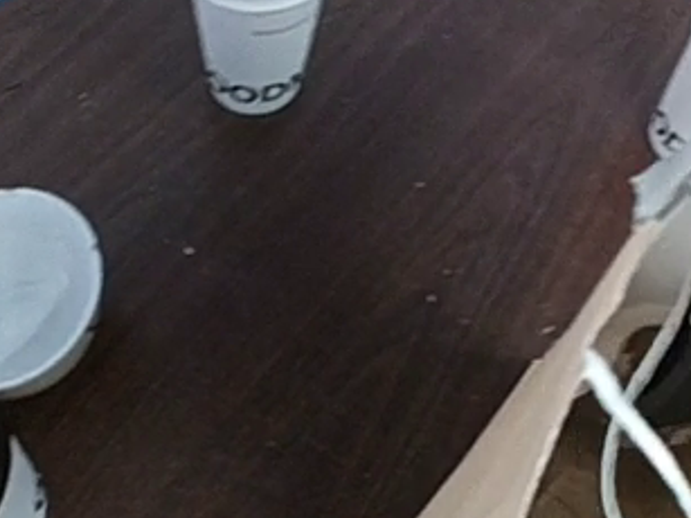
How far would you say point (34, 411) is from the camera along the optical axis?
15.85 inches

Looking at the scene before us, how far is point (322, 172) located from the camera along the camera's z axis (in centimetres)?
49.9

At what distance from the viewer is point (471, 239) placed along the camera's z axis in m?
0.485

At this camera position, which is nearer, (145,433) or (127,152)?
(145,433)

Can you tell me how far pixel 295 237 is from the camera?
0.473 meters

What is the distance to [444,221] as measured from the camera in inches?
19.26

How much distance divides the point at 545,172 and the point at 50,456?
37.2 centimetres

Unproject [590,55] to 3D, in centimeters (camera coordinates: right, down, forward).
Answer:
(19.7, -17.1, 58.7)

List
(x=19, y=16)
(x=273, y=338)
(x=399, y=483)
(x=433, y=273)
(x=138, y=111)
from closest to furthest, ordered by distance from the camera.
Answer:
1. (x=399, y=483)
2. (x=273, y=338)
3. (x=433, y=273)
4. (x=138, y=111)
5. (x=19, y=16)

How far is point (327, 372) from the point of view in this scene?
0.431 m

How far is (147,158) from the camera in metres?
0.493

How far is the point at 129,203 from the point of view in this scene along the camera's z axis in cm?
47.4

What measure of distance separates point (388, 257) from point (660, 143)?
23.8 cm

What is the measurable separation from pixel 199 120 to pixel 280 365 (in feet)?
0.615

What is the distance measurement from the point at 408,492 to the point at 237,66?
280 mm

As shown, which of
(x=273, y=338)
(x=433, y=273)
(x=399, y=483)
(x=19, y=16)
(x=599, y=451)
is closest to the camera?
(x=599, y=451)

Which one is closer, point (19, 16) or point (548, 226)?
point (548, 226)

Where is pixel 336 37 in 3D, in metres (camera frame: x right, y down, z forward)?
(-0.009, -0.169, 0.564)

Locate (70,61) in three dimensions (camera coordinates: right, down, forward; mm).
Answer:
(-204, -149, 530)

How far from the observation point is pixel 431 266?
0.472 metres

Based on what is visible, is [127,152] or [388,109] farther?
[388,109]

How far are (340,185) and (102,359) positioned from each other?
0.187m

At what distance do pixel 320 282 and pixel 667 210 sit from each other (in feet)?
0.963
